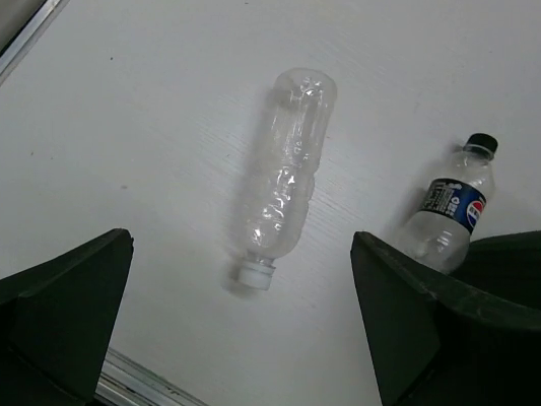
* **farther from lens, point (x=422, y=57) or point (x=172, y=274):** point (x=422, y=57)
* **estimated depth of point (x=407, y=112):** 45.0 cm
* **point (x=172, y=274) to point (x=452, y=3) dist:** 44.9 cm
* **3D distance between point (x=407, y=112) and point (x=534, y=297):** 23.0 cm
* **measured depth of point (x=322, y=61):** 43.9 cm
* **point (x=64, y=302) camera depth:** 9.8 cm
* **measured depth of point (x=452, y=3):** 47.7 cm
